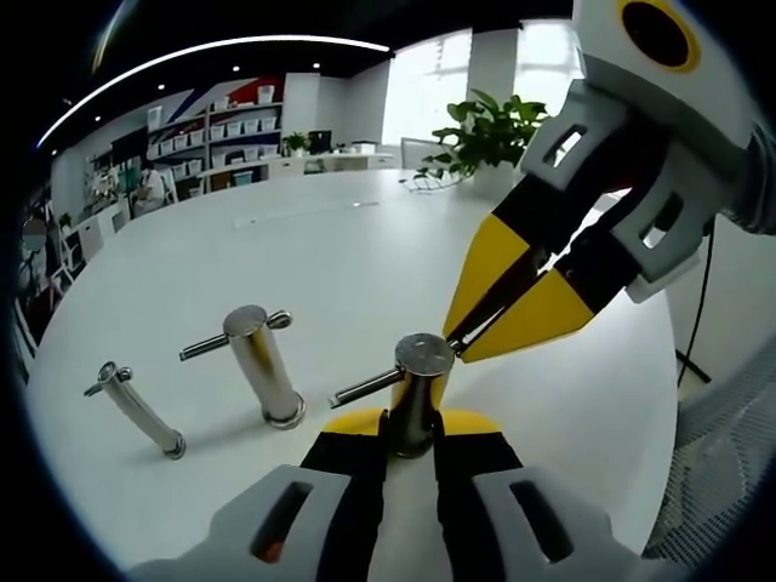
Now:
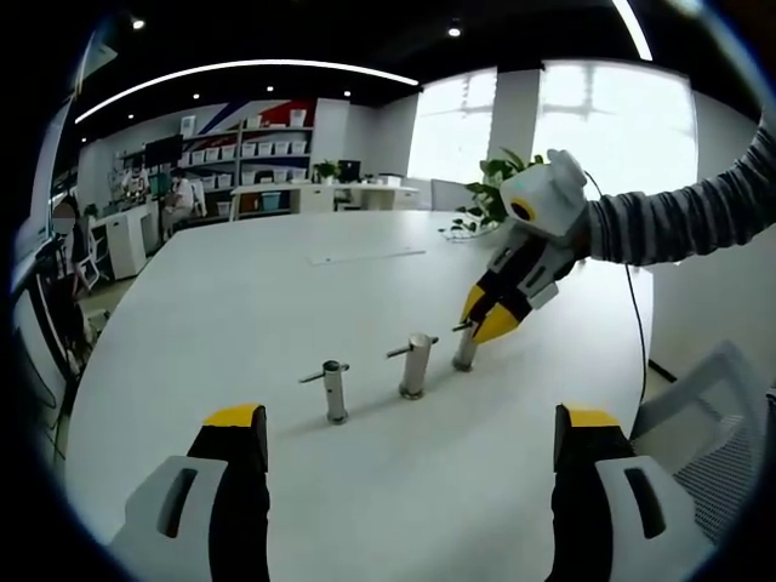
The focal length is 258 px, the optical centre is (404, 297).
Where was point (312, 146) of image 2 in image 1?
[282, 121]
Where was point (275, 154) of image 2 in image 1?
[245, 133]
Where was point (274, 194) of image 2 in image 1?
[246, 174]
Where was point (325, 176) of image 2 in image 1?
[295, 148]
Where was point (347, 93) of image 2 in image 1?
[316, 66]
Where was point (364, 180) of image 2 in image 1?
[336, 149]
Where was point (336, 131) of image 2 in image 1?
[306, 104]
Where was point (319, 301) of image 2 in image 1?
[217, 271]
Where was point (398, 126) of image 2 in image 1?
[370, 95]
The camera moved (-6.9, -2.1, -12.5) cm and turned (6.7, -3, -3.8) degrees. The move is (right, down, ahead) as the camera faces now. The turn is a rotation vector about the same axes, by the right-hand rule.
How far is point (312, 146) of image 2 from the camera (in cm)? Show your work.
In image 1: (282, 121)
Lens distortion: too large to triangulate
Depth ≈ 431.6 cm
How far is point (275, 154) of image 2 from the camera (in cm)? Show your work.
In image 1: (245, 133)
Lens distortion: too large to triangulate
Depth ≈ 391.0 cm
